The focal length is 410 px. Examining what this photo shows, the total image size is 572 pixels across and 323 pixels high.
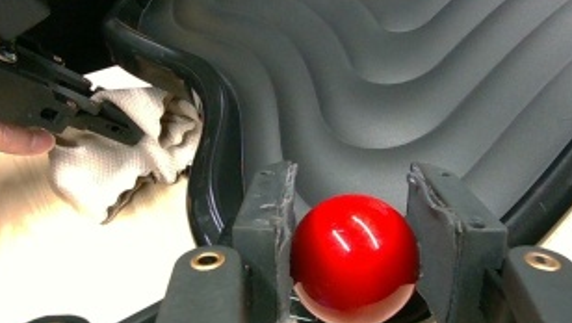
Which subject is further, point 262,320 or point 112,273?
point 112,273

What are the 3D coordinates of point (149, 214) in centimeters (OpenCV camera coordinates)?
(-9.1, 3.6, 27.9)

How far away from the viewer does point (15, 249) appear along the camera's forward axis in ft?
0.861

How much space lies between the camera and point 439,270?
0.260ft

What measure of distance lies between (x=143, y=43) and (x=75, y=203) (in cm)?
12.1

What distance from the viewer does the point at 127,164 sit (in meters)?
0.292

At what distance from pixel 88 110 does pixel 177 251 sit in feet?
0.343

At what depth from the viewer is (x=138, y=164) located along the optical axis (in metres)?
0.294

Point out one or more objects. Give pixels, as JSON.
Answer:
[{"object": "red ball knob", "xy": [351, 258]}]

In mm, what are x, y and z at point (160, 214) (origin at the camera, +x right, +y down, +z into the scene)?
(-84, 36, 279)

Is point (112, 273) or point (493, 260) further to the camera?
point (112, 273)

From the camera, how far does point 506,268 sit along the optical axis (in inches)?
2.60

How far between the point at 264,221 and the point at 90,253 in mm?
222

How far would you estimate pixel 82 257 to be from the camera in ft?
0.844

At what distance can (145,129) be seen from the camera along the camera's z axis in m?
0.287

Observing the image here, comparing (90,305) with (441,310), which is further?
(90,305)

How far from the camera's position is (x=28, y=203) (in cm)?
28.8

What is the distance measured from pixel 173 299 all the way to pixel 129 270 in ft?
0.690
